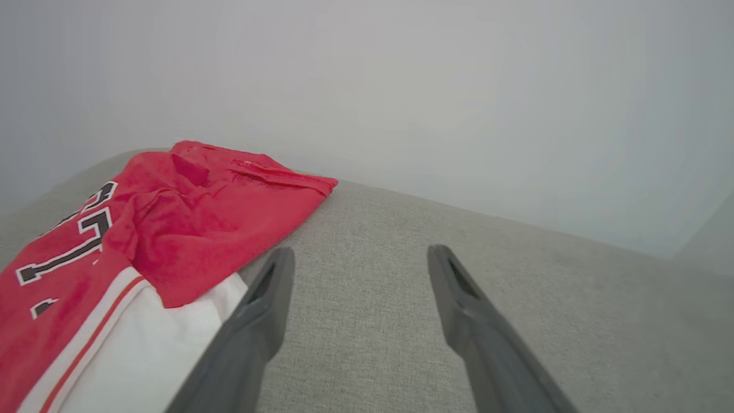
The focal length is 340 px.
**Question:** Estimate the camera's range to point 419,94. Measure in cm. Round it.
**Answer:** ~54 centimetres

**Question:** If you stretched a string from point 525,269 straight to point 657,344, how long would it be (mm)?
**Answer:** ~127 millimetres

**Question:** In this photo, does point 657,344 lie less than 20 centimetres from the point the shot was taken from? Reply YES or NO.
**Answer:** NO

